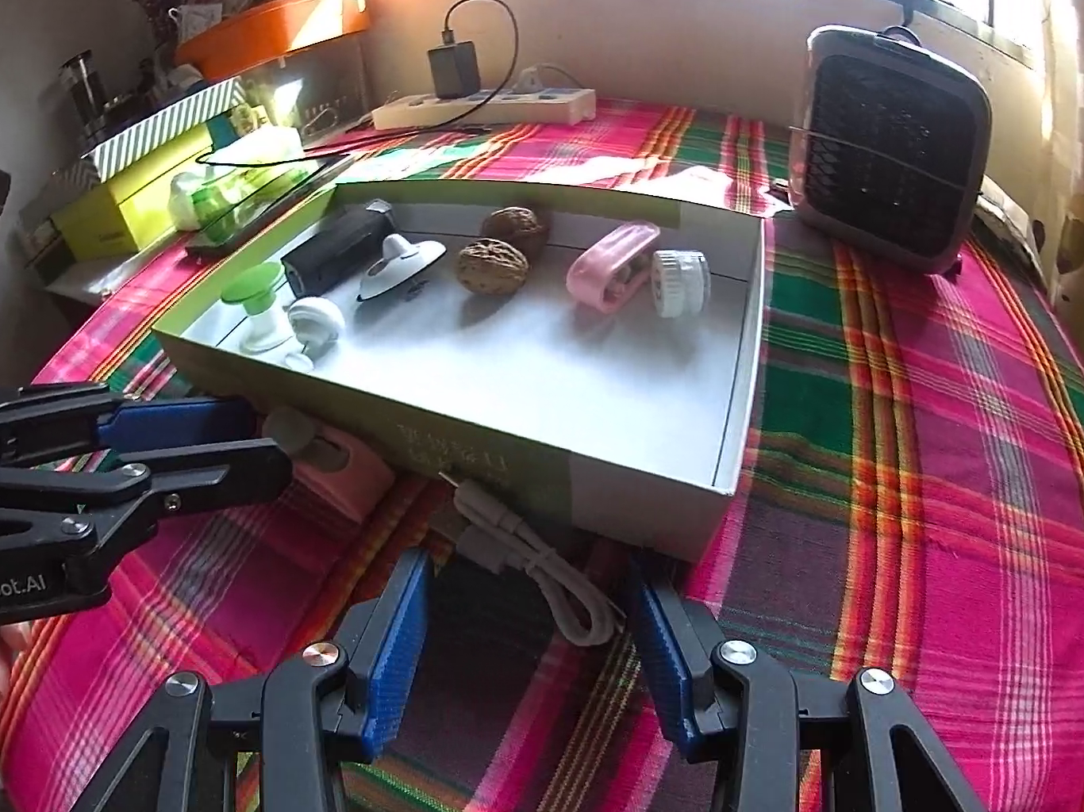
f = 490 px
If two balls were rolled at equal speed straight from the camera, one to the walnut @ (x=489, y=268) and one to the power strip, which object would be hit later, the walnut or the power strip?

The power strip.

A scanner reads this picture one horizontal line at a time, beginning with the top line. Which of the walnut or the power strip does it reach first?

The power strip.

